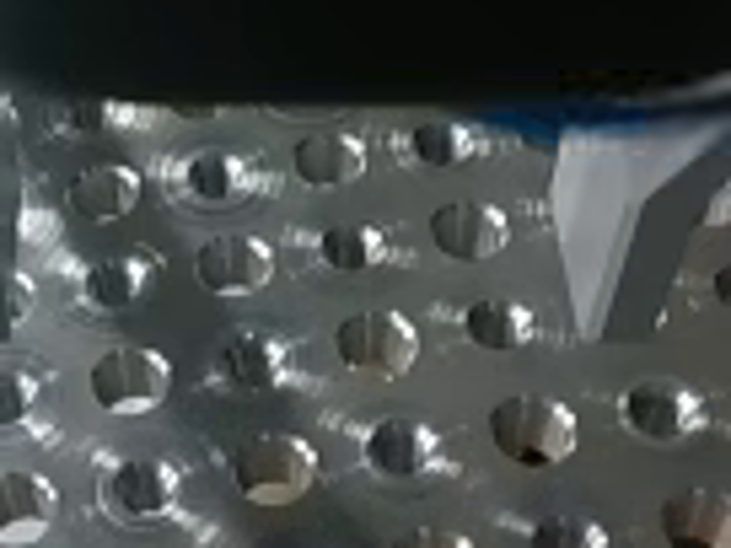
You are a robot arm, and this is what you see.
* **distance camera to pixel 663,298:** 17.9 cm.
* **viewer distance to pixel 126,437:** 17.9 cm.
* **extra camera distance pixel 357,153 compared to pixel 190,502:** 3.0 cm.
* **distance from camera to pixel 34,319:** 18.8 cm.
* **pixel 88,303 depth value:** 19.0 cm.
* **distance pixel 206,453 to pixel 126,437:** 0.9 cm.
* **Distance (pixel 357,153, pixel 663,298):** 4.5 cm.
